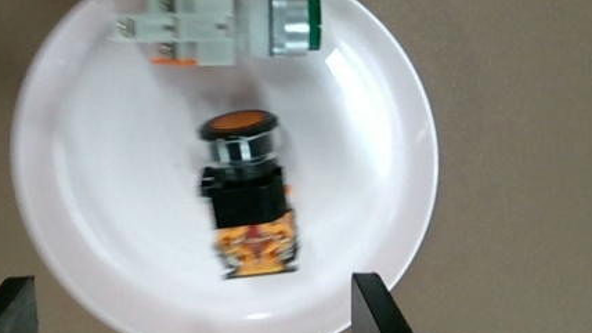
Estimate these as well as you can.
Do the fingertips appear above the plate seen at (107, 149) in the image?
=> no
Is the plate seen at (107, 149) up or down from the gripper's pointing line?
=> up
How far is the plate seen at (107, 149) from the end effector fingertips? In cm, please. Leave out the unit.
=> 10.6
